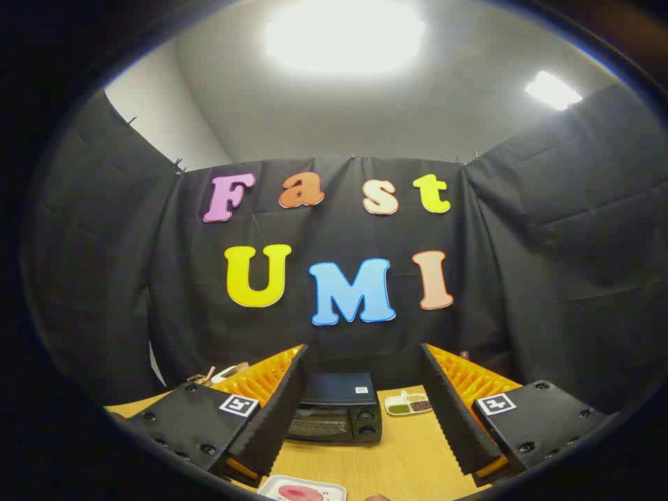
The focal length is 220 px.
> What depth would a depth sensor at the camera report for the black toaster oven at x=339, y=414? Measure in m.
The distance between the camera and the black toaster oven at x=339, y=414 comes out to 0.350m.
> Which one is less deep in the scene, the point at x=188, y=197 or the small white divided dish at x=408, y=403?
Measured from the camera, the closer of the point at x=188, y=197 and the small white divided dish at x=408, y=403 is the small white divided dish at x=408, y=403.
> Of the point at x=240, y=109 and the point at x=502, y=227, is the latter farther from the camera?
No
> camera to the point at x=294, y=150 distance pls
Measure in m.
In this image, the depth of the point at x=294, y=150 is roughly 2.442m.
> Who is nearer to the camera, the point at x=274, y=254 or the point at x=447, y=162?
Of the two, the point at x=274, y=254 and the point at x=447, y=162, the one nearest the camera is the point at x=274, y=254.
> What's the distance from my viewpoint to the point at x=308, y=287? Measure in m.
The estimated depth of the point at x=308, y=287 from the camera is 0.944m.
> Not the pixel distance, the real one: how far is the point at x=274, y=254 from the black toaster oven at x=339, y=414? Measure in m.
The point at x=274, y=254 and the black toaster oven at x=339, y=414 sit about 0.795m from each other.
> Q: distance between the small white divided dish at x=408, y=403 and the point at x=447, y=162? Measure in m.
Between the small white divided dish at x=408, y=403 and the point at x=447, y=162, the distance is 1.514m.
